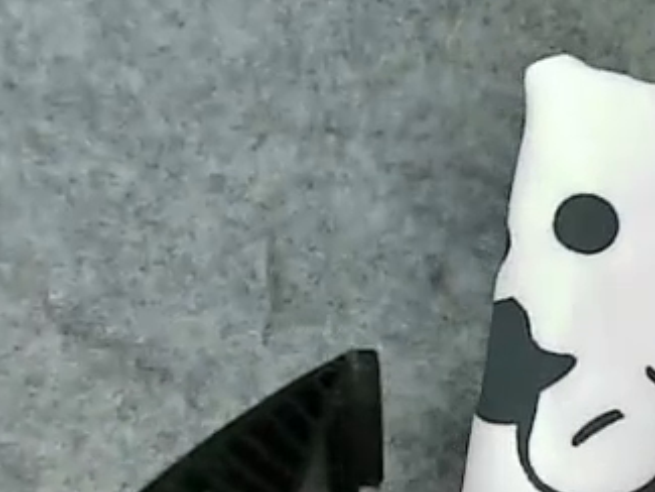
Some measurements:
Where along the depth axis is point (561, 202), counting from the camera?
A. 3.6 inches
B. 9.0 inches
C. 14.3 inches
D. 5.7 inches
D
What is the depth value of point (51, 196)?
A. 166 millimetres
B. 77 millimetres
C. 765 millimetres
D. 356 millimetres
A
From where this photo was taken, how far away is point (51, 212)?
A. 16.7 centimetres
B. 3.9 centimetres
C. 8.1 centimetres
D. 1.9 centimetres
A
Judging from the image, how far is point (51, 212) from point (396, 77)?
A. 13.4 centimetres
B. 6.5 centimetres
B
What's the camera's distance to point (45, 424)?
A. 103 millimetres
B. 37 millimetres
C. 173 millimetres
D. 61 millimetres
C
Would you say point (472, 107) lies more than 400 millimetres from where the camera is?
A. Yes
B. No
B
